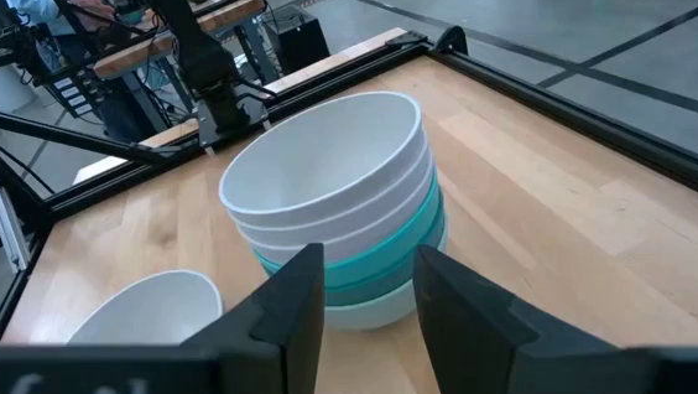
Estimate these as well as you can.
Between the point at column 109, row 325 and the point at column 381, row 268, the object deeper in the scene is the point at column 109, row 325.
In this image, the depth of the point at column 576, row 278 is roughly thirty-two centimetres.
The depth at the point at column 140, row 317 is thirty-six centimetres.
The depth at the point at column 628, row 1 is two hundred seventy-two centimetres.
The distance between the lens and the point at column 303, row 337 is seven centimetres.
Looking through the camera, the point at column 480, row 74 is about sixty centimetres away.
The distance from the point at column 381, row 268 to the point at column 140, row 317 is twenty-five centimetres.
